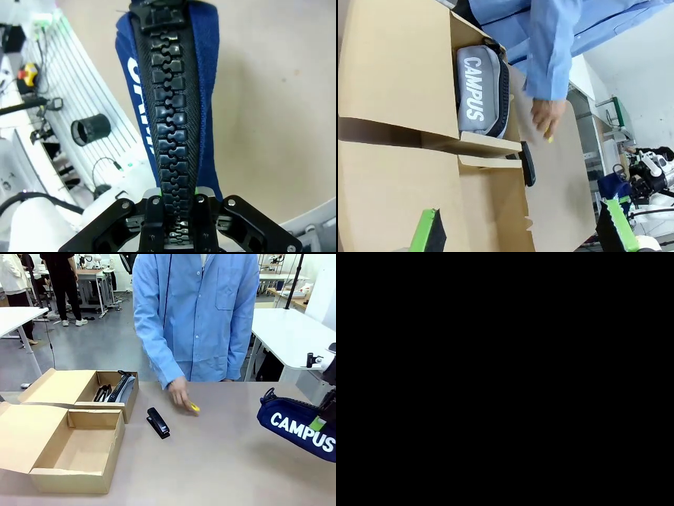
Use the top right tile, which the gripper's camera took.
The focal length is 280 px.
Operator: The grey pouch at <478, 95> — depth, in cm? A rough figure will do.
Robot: 46cm
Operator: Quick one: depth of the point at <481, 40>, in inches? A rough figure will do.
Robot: 23in
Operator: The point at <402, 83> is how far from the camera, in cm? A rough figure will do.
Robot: 32cm
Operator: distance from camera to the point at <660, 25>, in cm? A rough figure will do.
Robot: 248cm
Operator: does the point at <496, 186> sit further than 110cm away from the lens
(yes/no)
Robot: No
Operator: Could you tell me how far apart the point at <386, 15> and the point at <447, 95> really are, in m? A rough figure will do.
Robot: 0.14m
